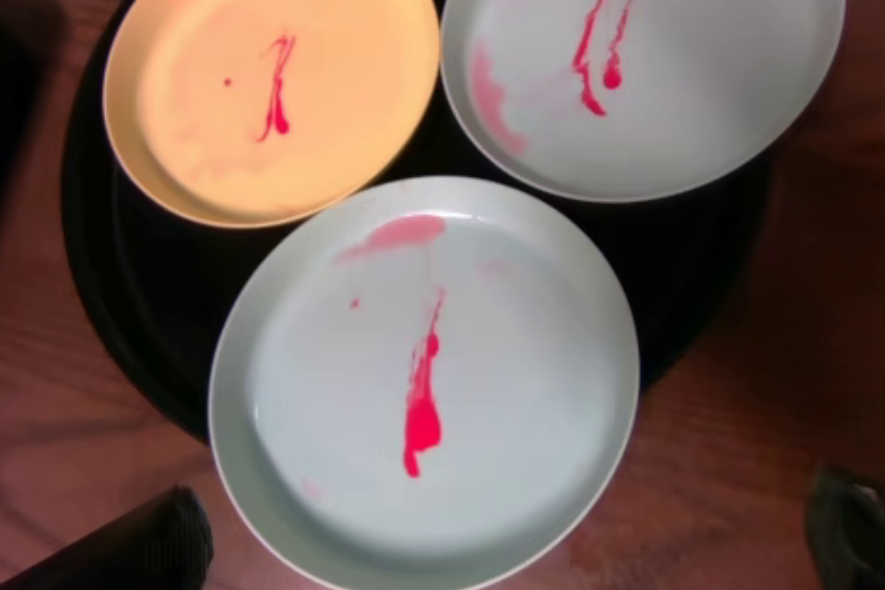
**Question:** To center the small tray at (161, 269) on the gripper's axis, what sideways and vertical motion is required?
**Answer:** 0.175m left, then 0.045m down

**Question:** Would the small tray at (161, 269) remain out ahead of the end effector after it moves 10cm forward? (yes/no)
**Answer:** Yes

